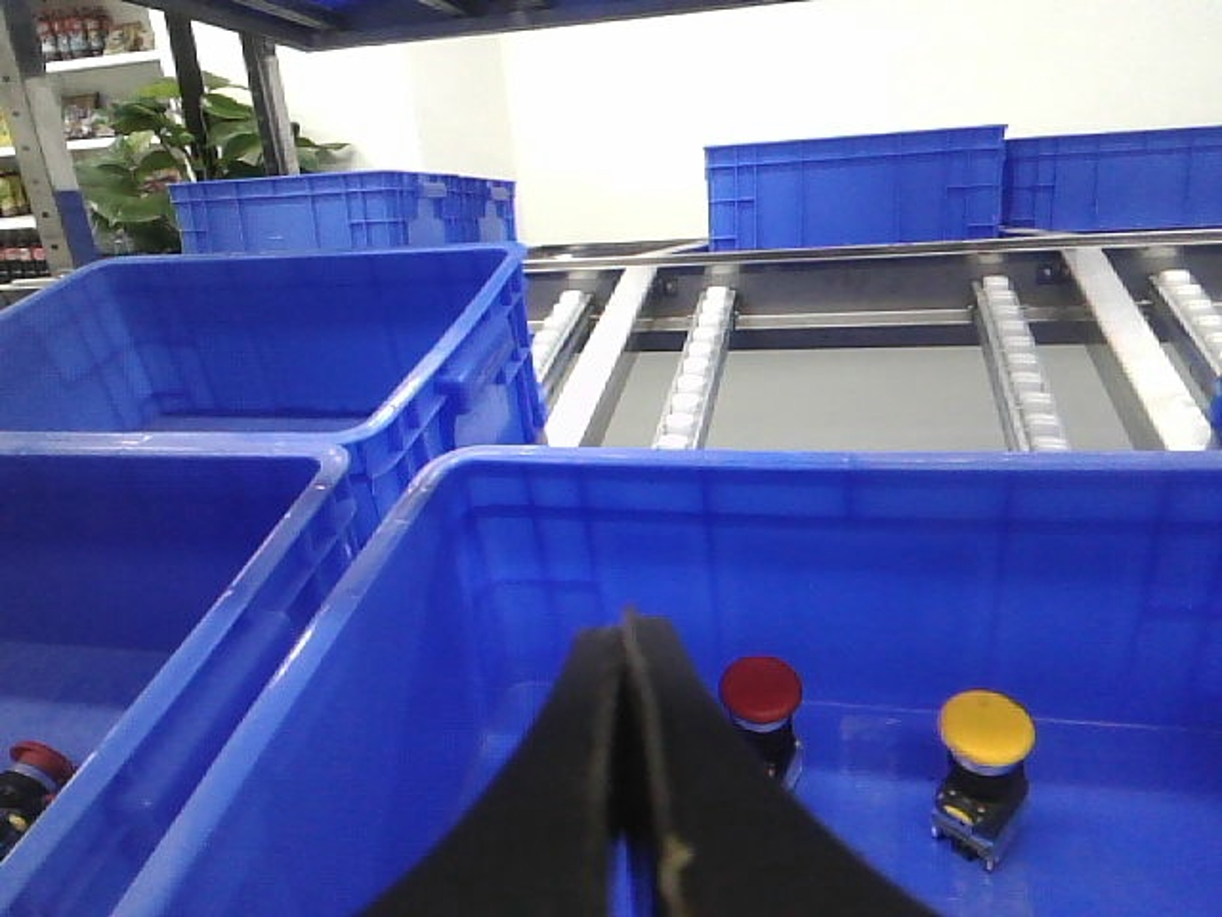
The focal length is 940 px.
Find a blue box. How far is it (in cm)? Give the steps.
Location: (923, 186)
Opposite edges: (710, 199), (1001, 181)
Span in the image = sqrt((1001 - 710)^2 + (199 - 181)^2) = 292 px
True span ≈ 42.6 cm
Distance from the camera = focal length * true span / span in the image = 940 * 42.6 / 292 = 137.1 cm
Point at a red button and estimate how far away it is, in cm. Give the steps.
Location: (760, 688)
Opposite edges: (720, 690), (800, 690)
Span in the image = 800 - 720 = 80 px
True span ≈ 3.7 cm
Distance from the camera = focal length * true span / span in the image = 940 * 3.7 / 80 = 43.5 cm
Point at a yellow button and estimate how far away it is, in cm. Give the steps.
Location: (986, 730)
Opposite edges: (987, 690), (987, 767)
Span in the image = 767 - 690 = 77 px
True span ≈ 3.5 cm
Distance from the camera = focal length * true span / span in the image = 940 * 3.5 / 77 = 42.7 cm
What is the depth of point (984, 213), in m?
1.40
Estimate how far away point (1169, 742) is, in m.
0.48
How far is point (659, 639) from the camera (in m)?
0.12
